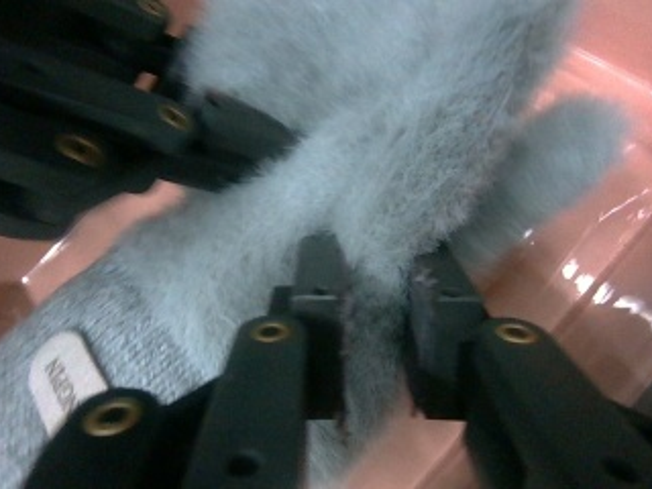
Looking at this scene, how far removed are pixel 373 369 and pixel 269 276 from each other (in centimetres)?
2.8

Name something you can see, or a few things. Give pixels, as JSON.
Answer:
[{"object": "cuff label", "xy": [68, 384]}]

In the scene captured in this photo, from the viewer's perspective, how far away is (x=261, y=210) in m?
0.10

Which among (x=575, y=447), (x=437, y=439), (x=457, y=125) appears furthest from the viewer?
(x=437, y=439)

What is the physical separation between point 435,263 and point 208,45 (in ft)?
0.22

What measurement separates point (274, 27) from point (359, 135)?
32 millimetres

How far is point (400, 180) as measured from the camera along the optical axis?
0.09 m

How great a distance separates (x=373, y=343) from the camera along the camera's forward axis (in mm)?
90

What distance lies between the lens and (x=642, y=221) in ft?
0.47

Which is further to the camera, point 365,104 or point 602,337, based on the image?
point 602,337

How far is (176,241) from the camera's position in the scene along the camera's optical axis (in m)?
0.10

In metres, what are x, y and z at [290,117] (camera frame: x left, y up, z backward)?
(0.008, 0.029, -0.101)

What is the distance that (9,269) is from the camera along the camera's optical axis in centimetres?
18.7

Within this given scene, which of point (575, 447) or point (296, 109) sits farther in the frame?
point (296, 109)

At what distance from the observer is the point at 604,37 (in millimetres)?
156

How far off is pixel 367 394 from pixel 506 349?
33 millimetres

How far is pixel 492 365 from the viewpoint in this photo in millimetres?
62

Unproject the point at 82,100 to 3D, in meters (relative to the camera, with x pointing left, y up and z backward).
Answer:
(0.046, 0.027, -0.082)
